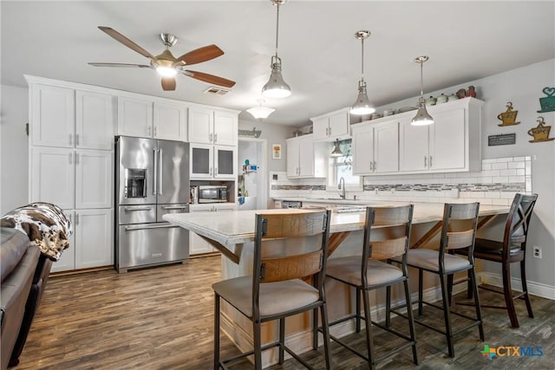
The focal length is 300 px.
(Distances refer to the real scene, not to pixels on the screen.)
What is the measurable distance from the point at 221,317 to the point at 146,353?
565mm

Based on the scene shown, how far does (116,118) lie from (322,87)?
9.21 feet

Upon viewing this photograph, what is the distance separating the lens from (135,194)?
160 inches

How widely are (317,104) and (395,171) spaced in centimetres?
156

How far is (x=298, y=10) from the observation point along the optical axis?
87.4 inches

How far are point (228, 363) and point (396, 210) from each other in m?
1.42

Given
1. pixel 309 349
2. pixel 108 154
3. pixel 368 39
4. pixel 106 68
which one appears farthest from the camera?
pixel 108 154

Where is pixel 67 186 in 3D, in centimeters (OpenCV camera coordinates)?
(-265, 2, 376)

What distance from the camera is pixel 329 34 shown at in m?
2.55

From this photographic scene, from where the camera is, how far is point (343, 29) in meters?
2.48

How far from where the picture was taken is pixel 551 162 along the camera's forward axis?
9.79 feet

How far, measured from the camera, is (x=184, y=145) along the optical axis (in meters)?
4.44

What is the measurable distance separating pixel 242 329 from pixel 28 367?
1323mm

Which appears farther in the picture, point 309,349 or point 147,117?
point 147,117

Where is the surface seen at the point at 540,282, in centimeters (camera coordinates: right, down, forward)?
(272, 100, 308)

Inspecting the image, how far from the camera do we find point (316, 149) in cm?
553

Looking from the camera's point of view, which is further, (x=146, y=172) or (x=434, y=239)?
(x=146, y=172)

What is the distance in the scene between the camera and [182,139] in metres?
4.61

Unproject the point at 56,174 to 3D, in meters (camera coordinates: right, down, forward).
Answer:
(-2.74, -0.13, 3.71)

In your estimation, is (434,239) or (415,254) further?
(434,239)

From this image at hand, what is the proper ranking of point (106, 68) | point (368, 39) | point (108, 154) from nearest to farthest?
point (368, 39) → point (106, 68) → point (108, 154)

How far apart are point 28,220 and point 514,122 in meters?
4.32

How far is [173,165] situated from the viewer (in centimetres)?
432
